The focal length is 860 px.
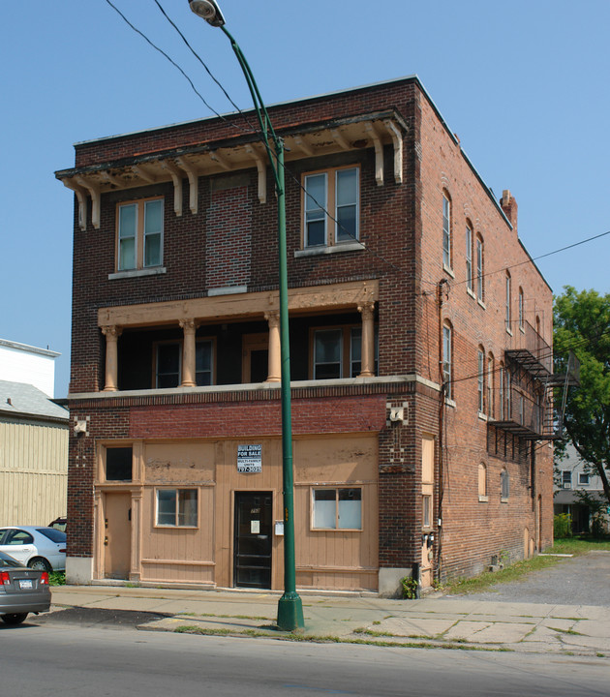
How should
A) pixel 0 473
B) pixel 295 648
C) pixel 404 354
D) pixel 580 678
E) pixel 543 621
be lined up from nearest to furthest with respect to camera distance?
pixel 580 678 < pixel 295 648 < pixel 543 621 < pixel 404 354 < pixel 0 473

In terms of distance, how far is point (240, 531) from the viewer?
19.4 metres

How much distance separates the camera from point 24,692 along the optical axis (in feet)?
29.6

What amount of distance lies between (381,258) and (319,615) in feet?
25.0

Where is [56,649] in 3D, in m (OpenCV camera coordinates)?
(-3.45, 4.18, 12.02)

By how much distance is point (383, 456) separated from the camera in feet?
59.5

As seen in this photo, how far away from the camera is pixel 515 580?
22016mm

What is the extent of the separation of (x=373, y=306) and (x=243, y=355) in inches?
168

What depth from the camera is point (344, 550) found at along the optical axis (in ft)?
60.2

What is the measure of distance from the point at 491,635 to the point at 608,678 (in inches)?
127

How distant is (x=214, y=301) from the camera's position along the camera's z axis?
20250 millimetres

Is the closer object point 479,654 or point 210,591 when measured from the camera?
point 479,654

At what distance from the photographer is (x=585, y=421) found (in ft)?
158

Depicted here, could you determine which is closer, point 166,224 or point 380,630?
point 380,630

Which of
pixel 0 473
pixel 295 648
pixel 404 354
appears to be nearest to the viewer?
pixel 295 648

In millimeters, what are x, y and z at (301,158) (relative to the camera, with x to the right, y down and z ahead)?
(-78, -4367, 19844)

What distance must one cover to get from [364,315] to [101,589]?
8.78 m

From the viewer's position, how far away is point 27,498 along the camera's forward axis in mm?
33281

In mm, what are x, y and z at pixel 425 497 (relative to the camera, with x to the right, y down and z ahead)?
(2662, 3282, 19094)

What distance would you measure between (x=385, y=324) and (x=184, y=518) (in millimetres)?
6536

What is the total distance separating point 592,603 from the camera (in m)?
17.5

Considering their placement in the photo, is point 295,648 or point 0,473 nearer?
point 295,648

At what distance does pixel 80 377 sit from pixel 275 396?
553cm
